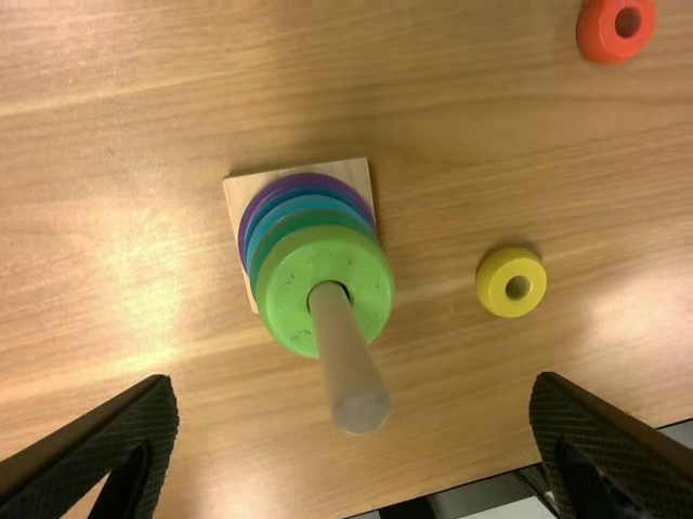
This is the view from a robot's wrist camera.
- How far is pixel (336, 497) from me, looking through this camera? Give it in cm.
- about 34.0 cm
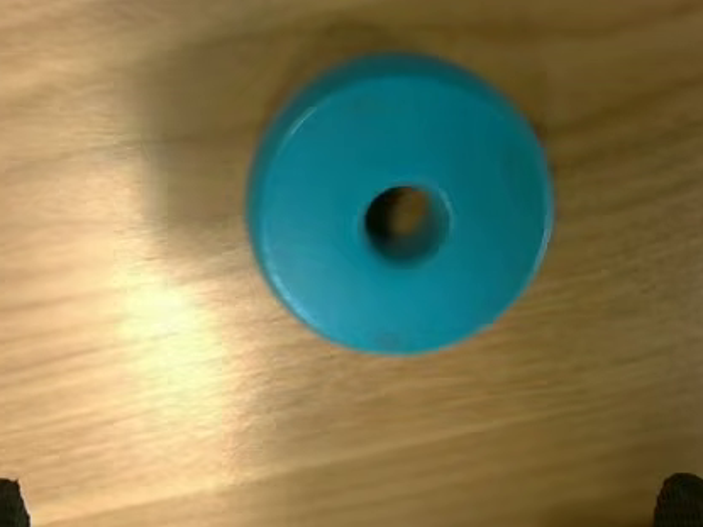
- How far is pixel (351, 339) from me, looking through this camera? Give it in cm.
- about 13.9 cm
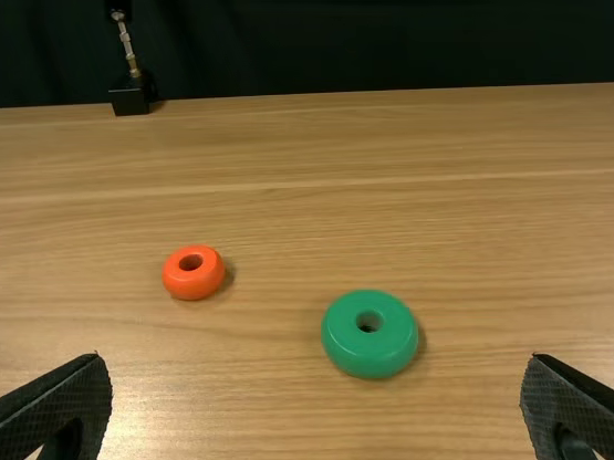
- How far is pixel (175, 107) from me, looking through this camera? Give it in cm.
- about 58.0 cm
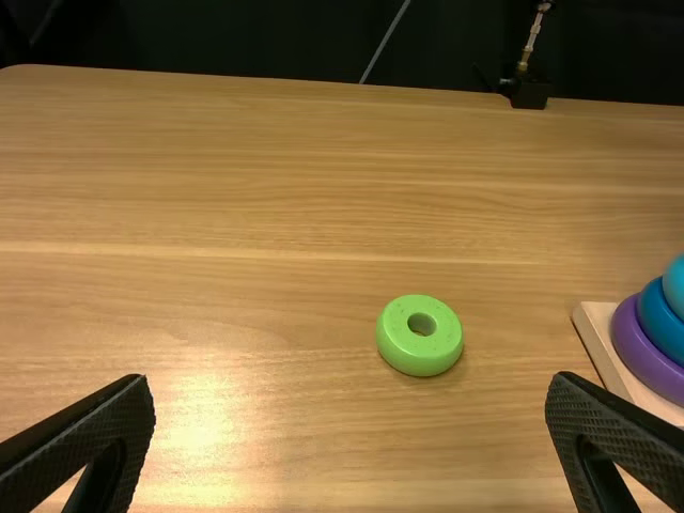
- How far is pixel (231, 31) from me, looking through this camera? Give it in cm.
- about 58.7 cm
